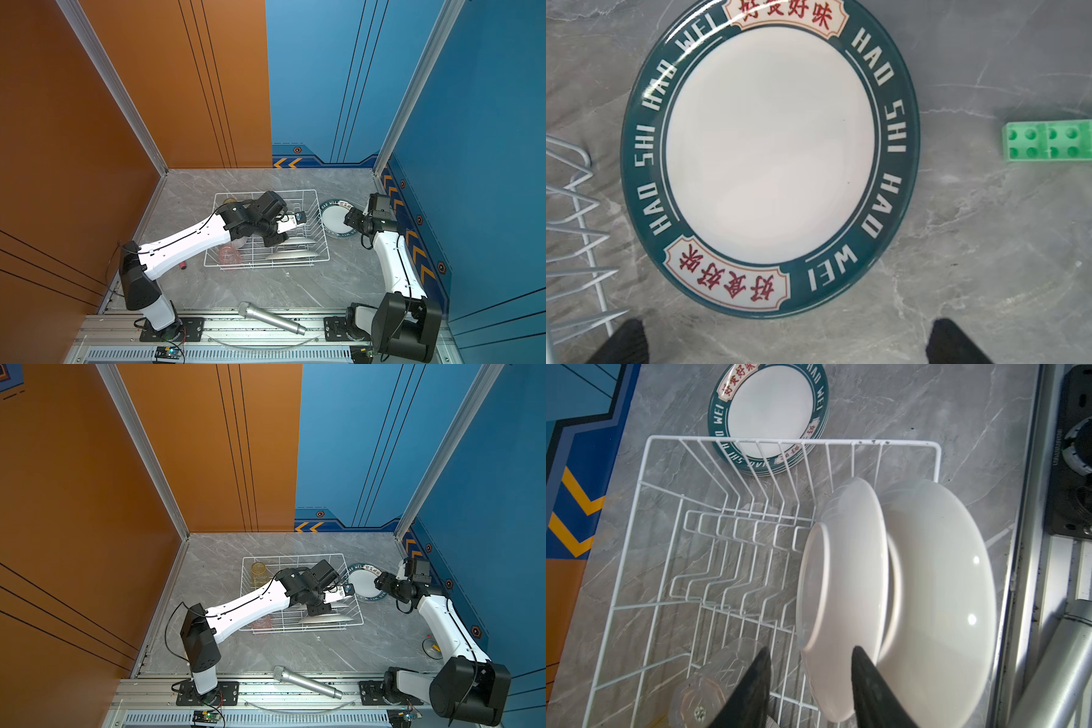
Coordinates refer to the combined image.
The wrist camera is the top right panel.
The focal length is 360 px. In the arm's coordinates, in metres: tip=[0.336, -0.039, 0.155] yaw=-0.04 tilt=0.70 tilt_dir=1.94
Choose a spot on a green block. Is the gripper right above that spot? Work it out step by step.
Green block: pixel (1070, 138)
Spot straight below the gripper: (851, 265)
Gap right in the picture ≈ 0.116 m
Gap up in the picture ≈ 0.064 m
Picture right, in the arm's axes = (cos(yaw), sin(yaw)) = (cos(-0.04), sin(-0.04)) = (0.999, -0.040)
Picture up, in the arm's axes = (-sin(yaw), cos(yaw)) = (0.040, 0.999)
Move = gap right × picture right + gap up × picture up = 0.116 × (0.999, -0.040) + 0.064 × (0.040, 0.999) = (0.118, 0.059) m
New position = tip + move = (0.336, -0.039) + (0.118, 0.059) = (0.454, 0.020) m
Distance to move = √(0.118² + 0.059²) = 0.132 m
Lined up (within 0.02 m)? 0.132 ≥ 0.02, so no
